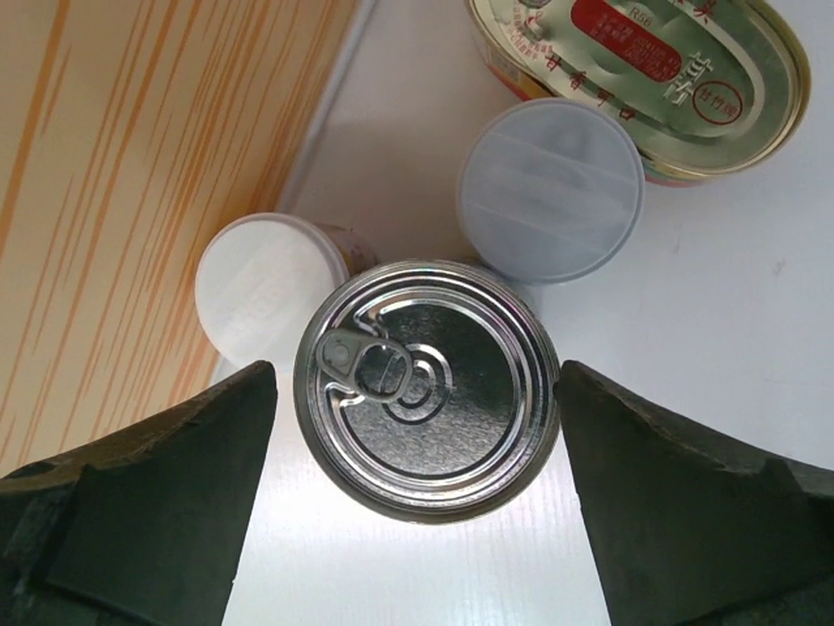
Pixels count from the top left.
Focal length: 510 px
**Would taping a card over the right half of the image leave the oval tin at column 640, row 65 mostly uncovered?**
No

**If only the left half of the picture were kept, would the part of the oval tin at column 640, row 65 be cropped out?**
Yes

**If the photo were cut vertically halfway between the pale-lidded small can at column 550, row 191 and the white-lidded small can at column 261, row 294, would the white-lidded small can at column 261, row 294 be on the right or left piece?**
Left

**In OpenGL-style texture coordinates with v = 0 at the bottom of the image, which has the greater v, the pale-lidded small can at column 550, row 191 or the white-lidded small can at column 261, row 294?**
The pale-lidded small can

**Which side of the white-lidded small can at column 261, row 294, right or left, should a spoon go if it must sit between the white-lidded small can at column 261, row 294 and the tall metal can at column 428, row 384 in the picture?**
Right

